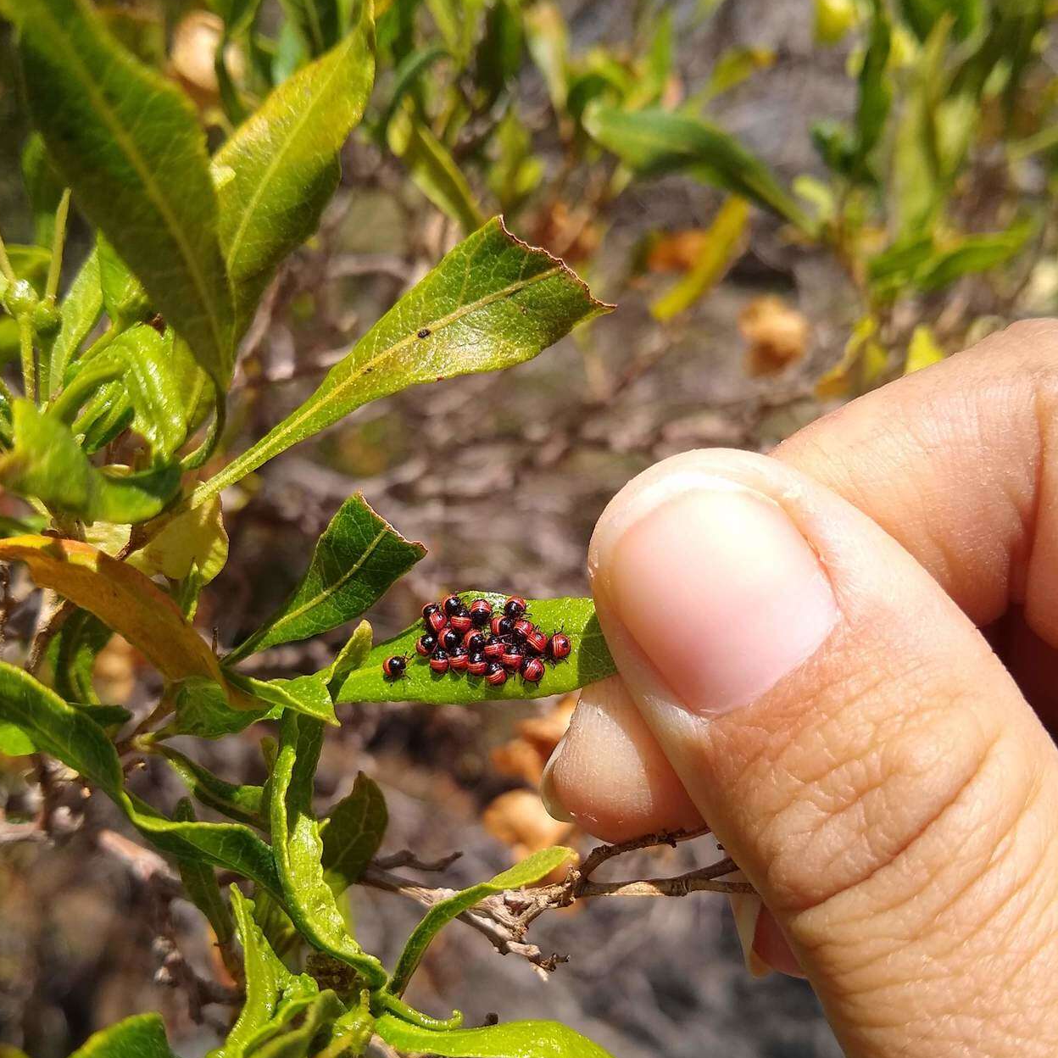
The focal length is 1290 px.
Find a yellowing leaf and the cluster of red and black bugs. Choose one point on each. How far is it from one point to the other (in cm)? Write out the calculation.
Yellowing leaf: pixel (119, 604), depth ≈ 10.1 cm
Cluster of red and black bugs: pixel (483, 642), depth ≈ 11.7 cm
Offset in the image plane ≈ 2.8 cm
Depth offset = 11.7 - 10.1 = 1.6 cm
Total distance = √(offset in the image plane² + depth offset²) = √(2.8² + 1.6²) = 3.2 cm
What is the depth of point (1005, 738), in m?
0.131
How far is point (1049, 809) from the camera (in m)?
0.132
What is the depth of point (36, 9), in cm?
7.9
